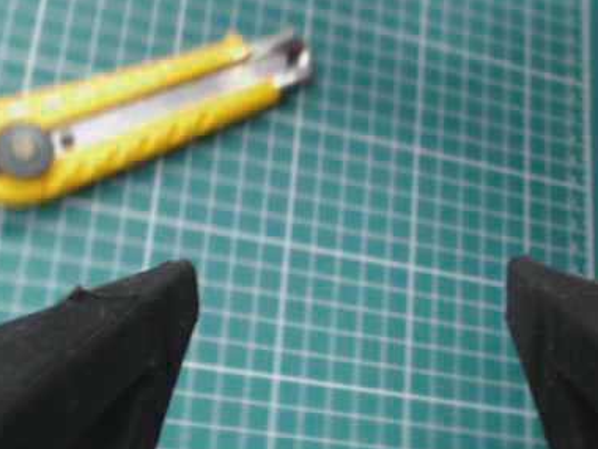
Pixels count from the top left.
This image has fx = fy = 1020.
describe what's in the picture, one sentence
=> A yellow utility cutter lies on a teal mat with a pale grid, with two dark gripper fingers at the lower left and right edges.
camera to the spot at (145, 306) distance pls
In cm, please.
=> 12.5 centimetres or so.
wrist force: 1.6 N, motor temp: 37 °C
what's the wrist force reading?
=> 1.6 N
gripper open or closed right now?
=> The gripper is open.
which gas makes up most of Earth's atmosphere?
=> Nitrogen
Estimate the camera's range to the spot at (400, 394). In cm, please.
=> About 35.7 centimetres from the camera.
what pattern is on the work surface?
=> It has a grid of pale lines.
